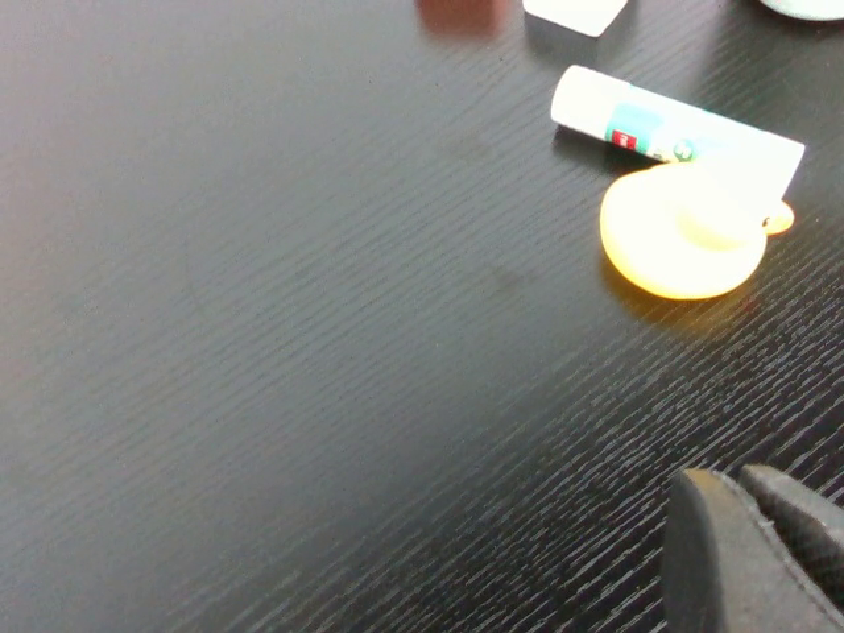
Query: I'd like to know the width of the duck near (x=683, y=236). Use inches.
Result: The estimated width of the duck near (x=683, y=236) is 1.9 in.
